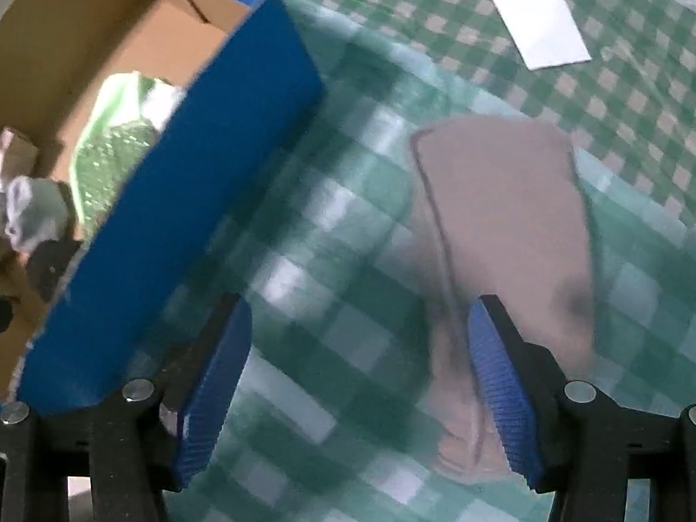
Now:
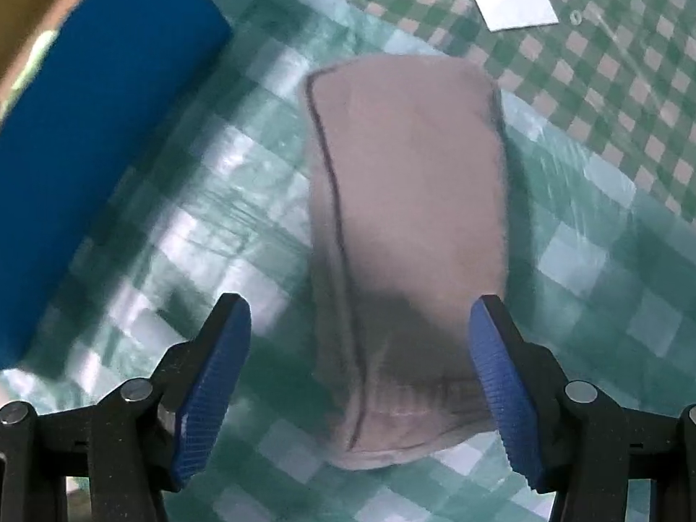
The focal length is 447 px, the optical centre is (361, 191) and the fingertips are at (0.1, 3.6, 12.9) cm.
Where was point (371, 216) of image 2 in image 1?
[478, 267]
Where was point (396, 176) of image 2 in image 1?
[501, 232]
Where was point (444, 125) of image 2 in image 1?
[537, 184]
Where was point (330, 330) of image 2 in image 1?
[448, 367]
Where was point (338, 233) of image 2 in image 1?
[451, 283]
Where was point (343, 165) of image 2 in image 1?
[451, 221]
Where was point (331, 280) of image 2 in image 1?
[446, 324]
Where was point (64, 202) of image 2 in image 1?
[167, 254]
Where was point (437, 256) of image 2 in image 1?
[537, 301]
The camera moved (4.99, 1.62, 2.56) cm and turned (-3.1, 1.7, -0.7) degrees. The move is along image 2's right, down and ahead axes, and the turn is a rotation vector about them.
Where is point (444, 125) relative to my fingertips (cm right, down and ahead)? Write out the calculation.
Same point in image 1: (537, 184)
Lens distortion: too large to triangulate
Depth by eye ≈ 20.9 cm
Right of the camera = (x − centre x) × depth ÷ focal length = (444 − 361) × 20.9 ÷ 447 = 3.9 cm
Down from the camera = (y − centre y) × depth ÷ focal length = (125 − 191) × 20.9 ÷ 447 = -3.1 cm
From the fingertips = (right, down, depth) − fingertips = (3.9, -3.1, 20.9) − (0.1, 3.6, 12.9) = (3.8, -6.7, 8.0) cm
Between the fingers? no
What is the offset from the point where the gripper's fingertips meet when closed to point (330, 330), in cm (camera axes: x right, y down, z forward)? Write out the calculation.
Same point in image 1: (448, 367)
Lens distortion: small
Corrected for the turn = (448, 367) rotated by (3.1, -1.7, 0.7) degrees = (431, 340)
Shift in x = 431 − 330 = 101 px
Pixels from centre = 431 − 361 = 70 px
Depth = (focal length × move right − pixels from centre × move ahead) ÷ shift = (447 × 4.99 − 70 × 2.56) ÷ 101 = (2230.53 − 179.2) ÷ 101 = 2051.33 ÷ 101 = 20.3 cm
Right of the camera ≈ -1.5 cm
Down from the camera ≈ 6.6 cm
From the fingertips = (right, down, depth) − fingertips = (-1.5, 6.6, 20.3) − (0.1, 3.6, 12.9) = (-1.6, 3.0, 7.4) cm
Between the fingers? no
